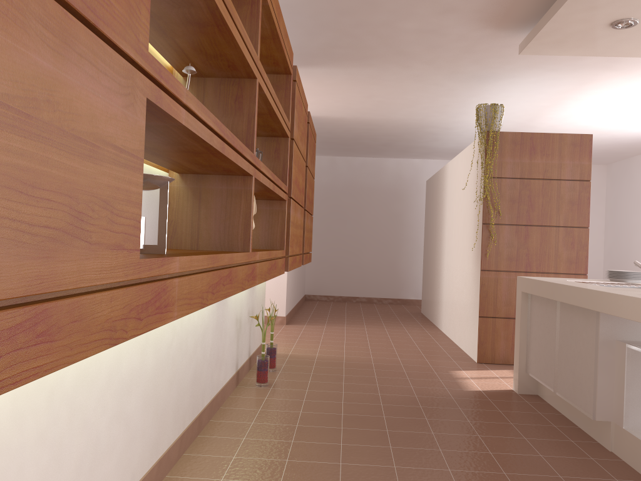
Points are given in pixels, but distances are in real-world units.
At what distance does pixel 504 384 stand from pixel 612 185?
21.2 feet

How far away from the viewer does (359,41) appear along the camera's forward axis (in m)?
4.17

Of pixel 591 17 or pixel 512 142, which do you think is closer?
pixel 591 17

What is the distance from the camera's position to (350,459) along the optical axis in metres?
2.51

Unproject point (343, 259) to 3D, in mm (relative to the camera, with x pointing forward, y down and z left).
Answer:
(9548, 328, -393)

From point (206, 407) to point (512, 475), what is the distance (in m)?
1.51

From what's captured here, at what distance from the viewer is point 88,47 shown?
2.31ft

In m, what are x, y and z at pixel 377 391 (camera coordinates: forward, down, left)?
(3.70, 1.01, -0.38)

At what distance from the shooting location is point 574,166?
4744mm

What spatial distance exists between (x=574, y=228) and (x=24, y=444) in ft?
14.9

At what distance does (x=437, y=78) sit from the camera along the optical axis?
499cm

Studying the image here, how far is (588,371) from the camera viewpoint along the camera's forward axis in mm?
2819

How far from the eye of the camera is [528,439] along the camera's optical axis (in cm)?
287

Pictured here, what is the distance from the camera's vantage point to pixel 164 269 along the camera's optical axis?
1.03 m

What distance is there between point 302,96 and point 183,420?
2171mm

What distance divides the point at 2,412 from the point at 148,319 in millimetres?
477

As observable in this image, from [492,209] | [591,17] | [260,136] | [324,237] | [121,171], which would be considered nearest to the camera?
[121,171]

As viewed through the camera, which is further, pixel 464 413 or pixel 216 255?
pixel 464 413

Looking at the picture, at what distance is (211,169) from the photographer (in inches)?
70.6

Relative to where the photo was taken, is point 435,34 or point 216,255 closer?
point 216,255

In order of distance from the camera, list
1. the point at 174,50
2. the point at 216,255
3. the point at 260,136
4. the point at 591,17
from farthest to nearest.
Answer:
the point at 591,17 → the point at 260,136 → the point at 174,50 → the point at 216,255

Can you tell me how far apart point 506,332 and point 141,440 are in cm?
356

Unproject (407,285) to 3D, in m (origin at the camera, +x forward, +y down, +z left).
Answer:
(9.49, 0.78, -1.49)
